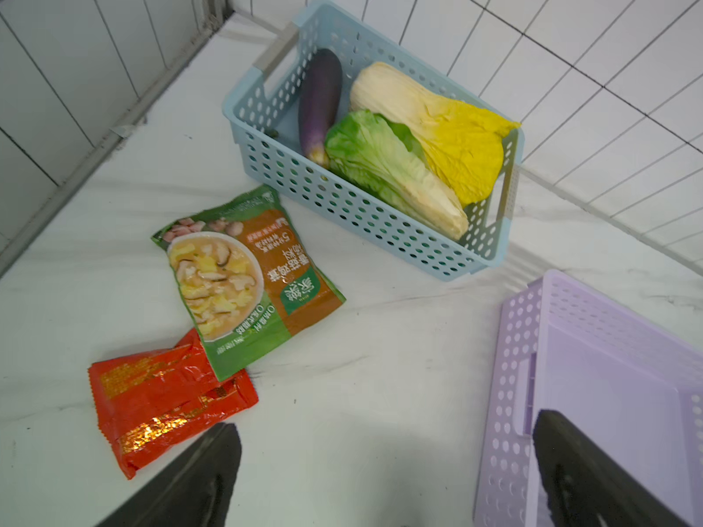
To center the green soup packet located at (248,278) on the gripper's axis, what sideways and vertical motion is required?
Left by 111 millimeters and down by 45 millimeters.
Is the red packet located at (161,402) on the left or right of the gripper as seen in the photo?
Left.
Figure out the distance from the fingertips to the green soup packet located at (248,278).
Approx. 212 millimeters.
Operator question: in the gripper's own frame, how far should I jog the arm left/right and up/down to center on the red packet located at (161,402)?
Left by 155 millimeters and down by 97 millimeters.
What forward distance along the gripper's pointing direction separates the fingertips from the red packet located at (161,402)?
Approx. 91 millimeters.
